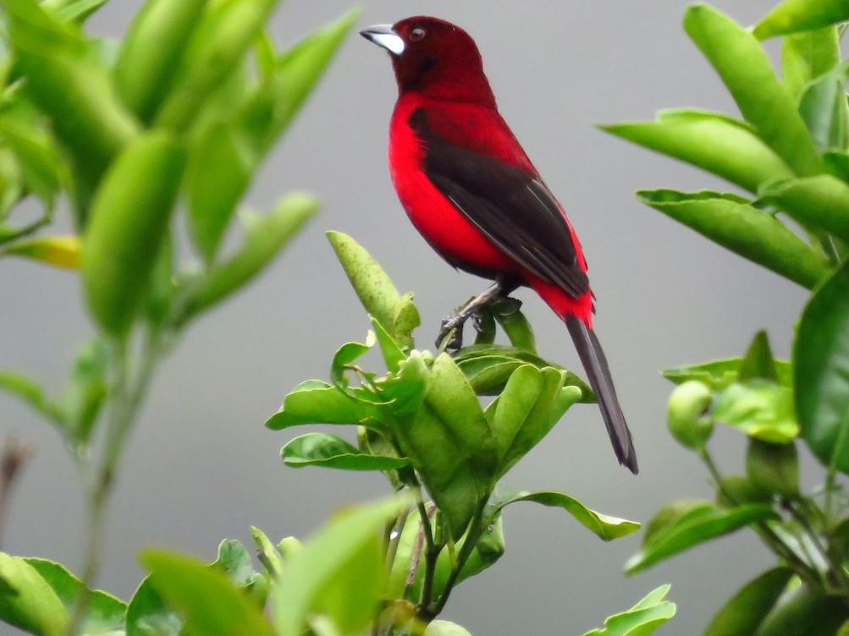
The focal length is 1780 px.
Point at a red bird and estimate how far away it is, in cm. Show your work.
Pixel: (484, 194)
Opposite edges: (390, 26), (636, 470)
Size in pixels = √((636 - 390)² + (470 - 26)²) = 508 px
Physical size ≈ 16.3 cm
Distance from the camera = focal length · physical size / size in pixels = 1780 · 16.3 / 508 = 57.1 cm
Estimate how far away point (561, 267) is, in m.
0.533
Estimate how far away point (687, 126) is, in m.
0.302
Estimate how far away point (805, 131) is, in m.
0.301
